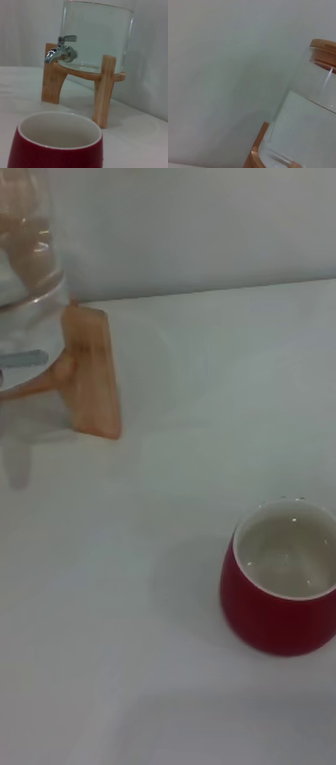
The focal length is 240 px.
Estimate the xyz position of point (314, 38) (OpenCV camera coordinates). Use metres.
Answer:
(0.135, -0.098, 0.519)

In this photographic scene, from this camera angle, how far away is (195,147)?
1.592ft

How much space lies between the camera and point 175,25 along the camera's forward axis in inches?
15.71

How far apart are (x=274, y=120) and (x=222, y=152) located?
177 mm

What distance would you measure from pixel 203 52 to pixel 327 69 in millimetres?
216

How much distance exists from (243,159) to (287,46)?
271mm

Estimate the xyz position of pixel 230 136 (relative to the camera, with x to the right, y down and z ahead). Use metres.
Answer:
(-0.047, 0.114, 0.513)

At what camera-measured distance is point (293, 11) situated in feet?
1.579

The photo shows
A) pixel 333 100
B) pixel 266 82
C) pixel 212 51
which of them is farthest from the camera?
pixel 266 82

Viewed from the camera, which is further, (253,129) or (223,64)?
(253,129)

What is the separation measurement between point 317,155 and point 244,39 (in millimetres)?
241

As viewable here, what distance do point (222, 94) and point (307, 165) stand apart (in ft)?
0.677

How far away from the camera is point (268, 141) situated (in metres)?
0.395

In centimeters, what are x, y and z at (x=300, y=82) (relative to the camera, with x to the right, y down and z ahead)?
(7.6, -0.2, 37.8)

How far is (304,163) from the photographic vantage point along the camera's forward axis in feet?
1.191

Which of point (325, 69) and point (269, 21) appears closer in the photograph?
point (325, 69)

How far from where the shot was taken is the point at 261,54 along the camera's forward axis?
481mm

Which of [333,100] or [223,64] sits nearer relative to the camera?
[333,100]

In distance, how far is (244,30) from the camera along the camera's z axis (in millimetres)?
451

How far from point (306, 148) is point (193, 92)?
0.733 feet

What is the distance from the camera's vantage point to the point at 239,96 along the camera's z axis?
49.2cm

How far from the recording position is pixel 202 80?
44.8 centimetres

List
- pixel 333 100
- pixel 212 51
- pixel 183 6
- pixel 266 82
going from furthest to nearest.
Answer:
pixel 266 82 → pixel 212 51 → pixel 183 6 → pixel 333 100
